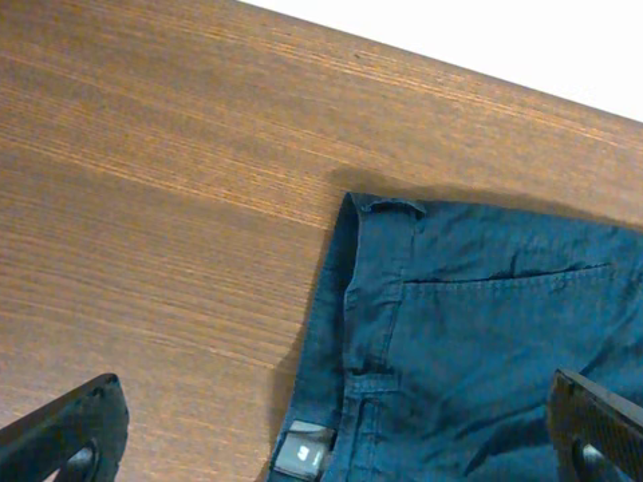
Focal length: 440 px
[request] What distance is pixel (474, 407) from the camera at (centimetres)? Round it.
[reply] 30
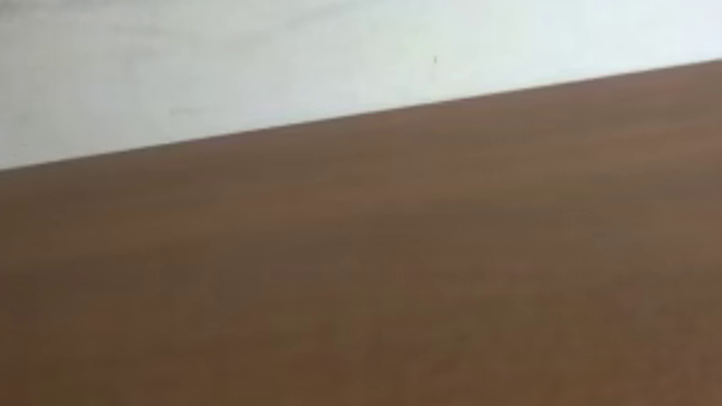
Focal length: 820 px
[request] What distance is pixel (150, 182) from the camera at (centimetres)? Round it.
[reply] 56
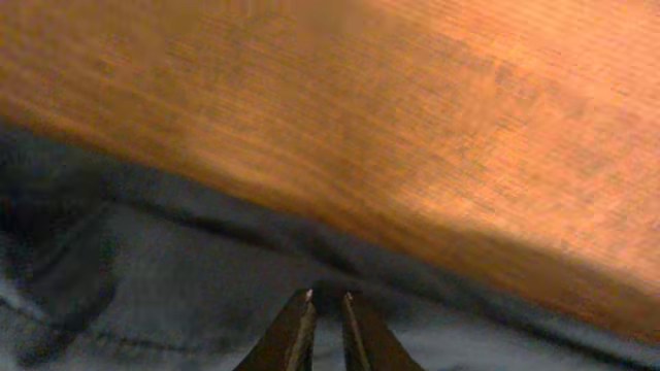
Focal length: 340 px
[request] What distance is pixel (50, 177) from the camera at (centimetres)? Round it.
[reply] 13
